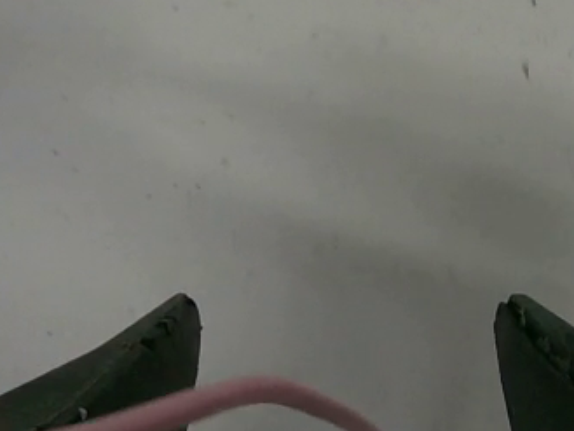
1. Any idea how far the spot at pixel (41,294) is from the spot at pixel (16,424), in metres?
0.186 m
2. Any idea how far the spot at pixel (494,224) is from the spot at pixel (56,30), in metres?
0.177 m
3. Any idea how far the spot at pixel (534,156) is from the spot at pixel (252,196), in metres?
0.088 m
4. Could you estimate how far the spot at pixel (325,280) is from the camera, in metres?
0.208 m
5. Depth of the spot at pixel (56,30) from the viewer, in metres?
0.262 m
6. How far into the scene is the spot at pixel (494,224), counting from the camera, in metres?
0.184 m
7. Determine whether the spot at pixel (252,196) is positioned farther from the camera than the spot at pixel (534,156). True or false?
true
